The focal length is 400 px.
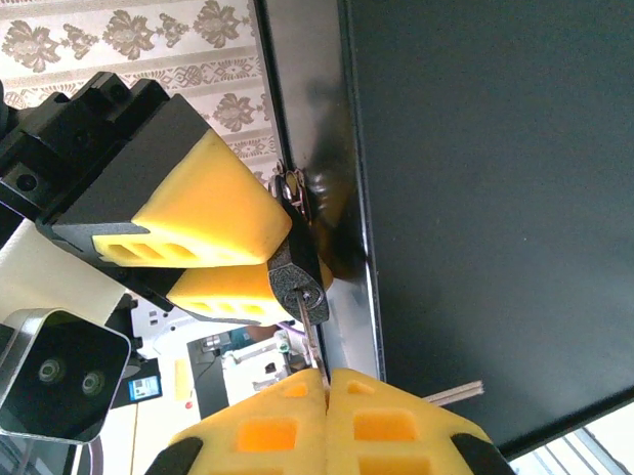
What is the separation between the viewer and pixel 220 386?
1.133 metres

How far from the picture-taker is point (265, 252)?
0.106 meters

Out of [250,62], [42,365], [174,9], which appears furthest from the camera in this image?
[250,62]

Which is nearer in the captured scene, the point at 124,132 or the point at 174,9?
the point at 124,132

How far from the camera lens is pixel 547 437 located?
161 mm

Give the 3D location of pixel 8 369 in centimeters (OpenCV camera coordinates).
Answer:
(-10.0, 4.3, 13.0)

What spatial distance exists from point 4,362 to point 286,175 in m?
0.112

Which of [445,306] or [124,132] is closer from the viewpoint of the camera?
[445,306]

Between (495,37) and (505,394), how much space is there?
0.118 metres

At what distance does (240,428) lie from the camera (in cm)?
6.8

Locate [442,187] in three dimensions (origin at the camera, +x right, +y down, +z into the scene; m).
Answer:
(0.030, -0.012, 0.096)

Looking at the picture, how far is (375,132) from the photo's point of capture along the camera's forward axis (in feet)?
0.283

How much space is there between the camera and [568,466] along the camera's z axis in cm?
31.1

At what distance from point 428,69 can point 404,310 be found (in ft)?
0.202

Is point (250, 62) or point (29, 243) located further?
point (250, 62)

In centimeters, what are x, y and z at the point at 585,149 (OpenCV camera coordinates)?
(7.0, -2.3, 10.2)

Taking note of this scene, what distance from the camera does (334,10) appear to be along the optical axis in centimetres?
7.6

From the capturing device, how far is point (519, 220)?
106 mm

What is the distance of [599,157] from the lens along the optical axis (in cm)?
10.4

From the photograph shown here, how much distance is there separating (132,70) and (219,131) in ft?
0.541

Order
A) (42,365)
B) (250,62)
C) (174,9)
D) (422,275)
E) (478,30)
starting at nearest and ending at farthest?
1. (478,30)
2. (422,275)
3. (42,365)
4. (174,9)
5. (250,62)

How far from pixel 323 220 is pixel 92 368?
0.107 metres

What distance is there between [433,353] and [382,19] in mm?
92
